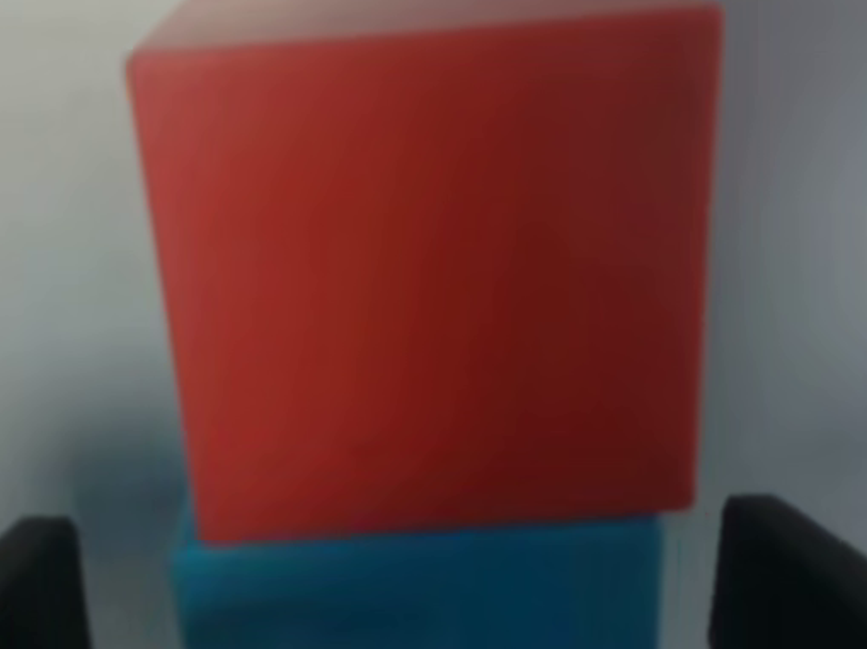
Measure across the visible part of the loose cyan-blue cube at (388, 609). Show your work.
Real size: about 4.0 cm
Edges: (179, 609), (658, 609)
Size in pixels = 658 - 179 = 479 px
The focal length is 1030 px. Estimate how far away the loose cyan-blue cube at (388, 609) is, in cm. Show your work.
Distance from the camera = focal length * real size / size in pixels = 1030 * 4.0 / 479 = 8.6 cm
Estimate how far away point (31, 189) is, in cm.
11.6
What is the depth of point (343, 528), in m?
0.08
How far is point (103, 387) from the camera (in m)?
0.13
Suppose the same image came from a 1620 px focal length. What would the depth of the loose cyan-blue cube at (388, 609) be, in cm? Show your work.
Distance from the camera = focal length * real size / size in pixels = 1620 * 4.0 / 479 = 13.5 cm
